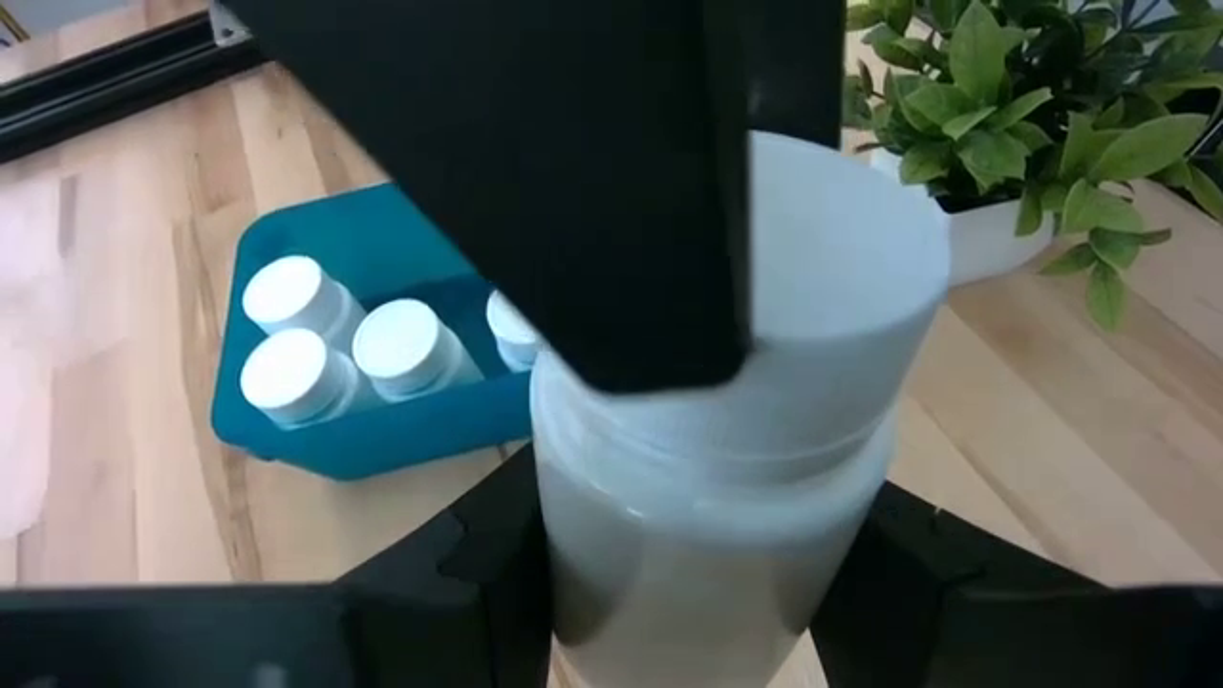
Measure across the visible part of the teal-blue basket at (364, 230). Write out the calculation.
Actual span ≈ 13.4 cm
Edge pixels: (321, 202), (387, 469)
Apparent span = √((387 - 321)² + (469 - 202)²) = 275 px
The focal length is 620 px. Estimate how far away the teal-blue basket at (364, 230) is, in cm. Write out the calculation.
Depth = focal length × actual span / apparent span = 620 × 13.4 / 275 = 30.2 cm
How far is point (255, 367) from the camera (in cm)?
24.2
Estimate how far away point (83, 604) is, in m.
0.035
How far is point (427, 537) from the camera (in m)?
0.067
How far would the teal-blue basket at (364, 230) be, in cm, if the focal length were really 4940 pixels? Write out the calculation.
Depth = focal length × actual span / apparent span = 4940 × 13.4 / 275 = 240.7 cm
